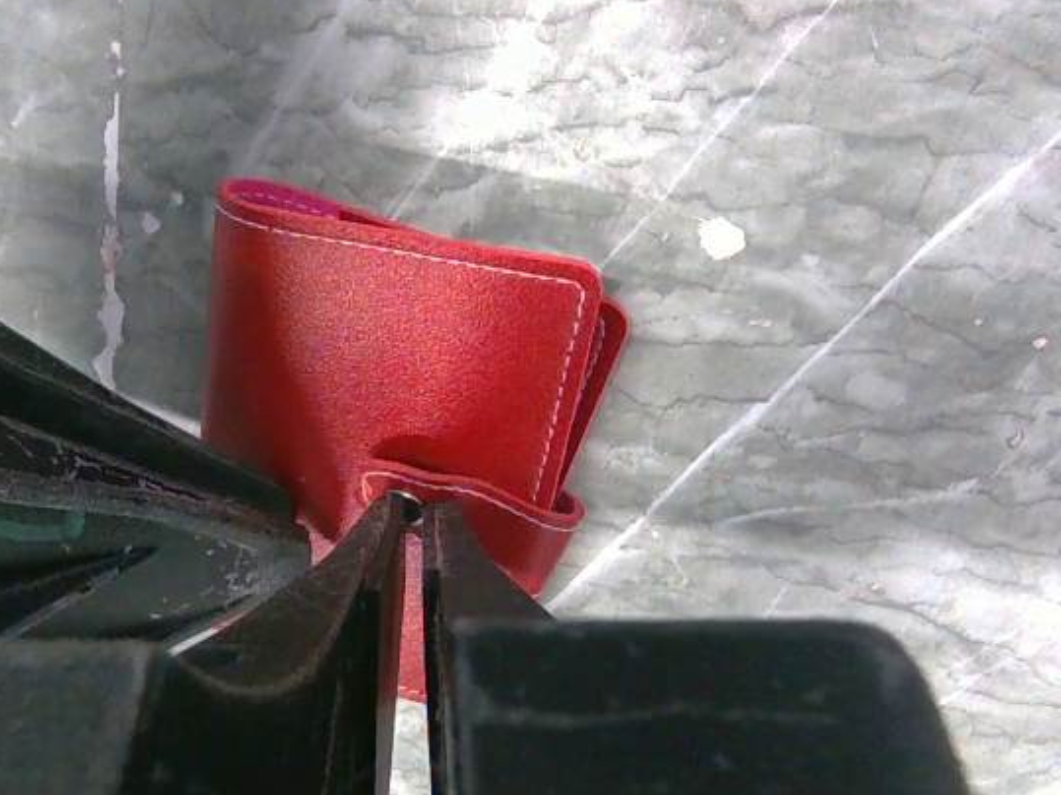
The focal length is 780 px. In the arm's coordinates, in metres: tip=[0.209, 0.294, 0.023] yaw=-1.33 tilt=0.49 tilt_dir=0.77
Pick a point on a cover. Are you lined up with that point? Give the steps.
Cover: pixel (394, 363)
Going straight down, the gripper lands at: (453, 457)
Error right in the picture ≈ -0.006 m
Error up in the picture ≈ 0.028 m
Picture right, in the arm's axes = (cos(yaw), sin(yaw)) = (cos(-1.33), sin(-1.33)) = (0.238, -0.971)
Picture up, in the arm's axes = (-sin(yaw), cos(yaw)) = (0.971, 0.238)
Move = error right × picture right + error up × picture up = -0.006 × (0.238, -0.971) + 0.028 × (0.971, 0.238) = (0.026, 0.012) m
New position = tip + move = (0.209, 0.294) + (0.026, 0.012) = (0.235, 0.306) m
Distance to move = √(0.026² + 0.012²) = 0.029 m
Lined up (within 0.02 m)? 0.029 ≥ 0.02, so no
